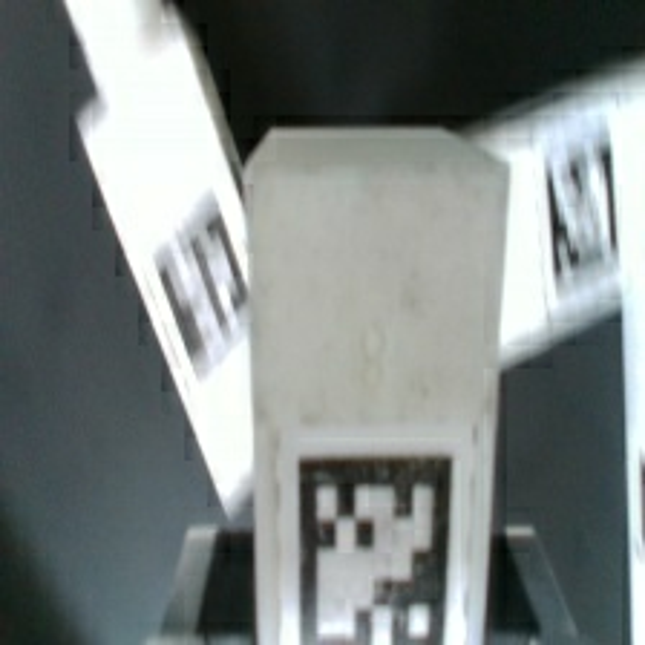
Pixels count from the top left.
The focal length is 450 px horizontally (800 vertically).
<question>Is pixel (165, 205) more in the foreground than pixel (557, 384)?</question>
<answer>yes</answer>
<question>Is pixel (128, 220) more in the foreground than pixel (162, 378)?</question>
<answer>yes</answer>
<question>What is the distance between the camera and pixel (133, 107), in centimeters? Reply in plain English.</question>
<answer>Relative to the camera, pixel (133, 107) sits at a depth of 11.8 cm.</answer>
